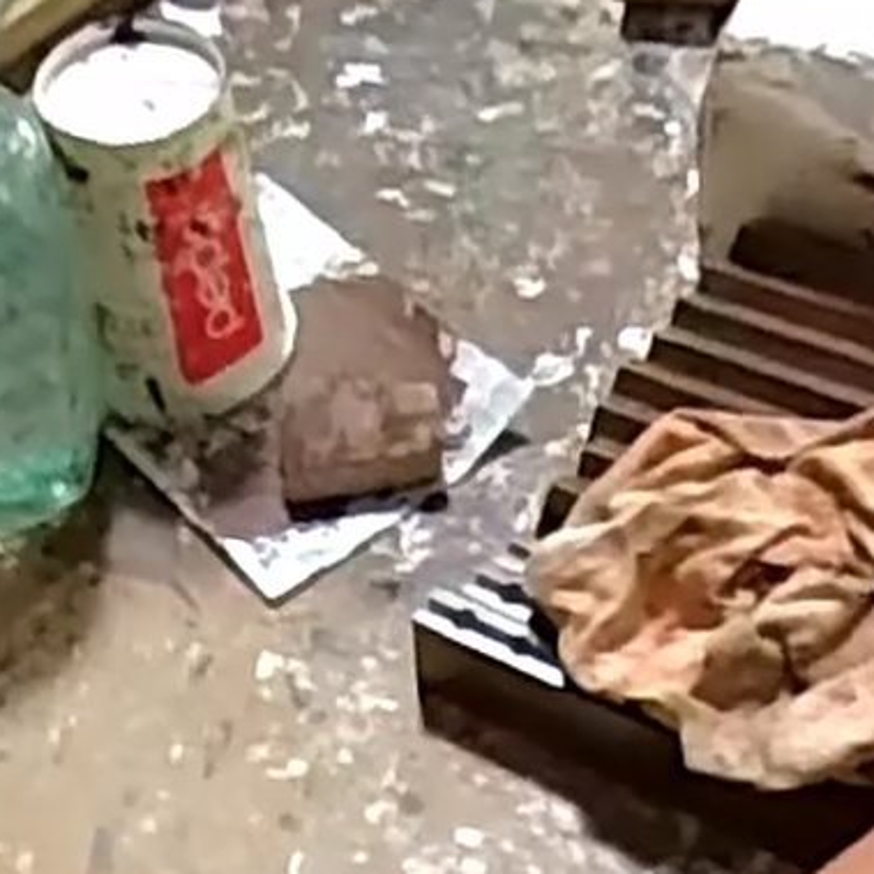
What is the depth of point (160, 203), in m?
0.601
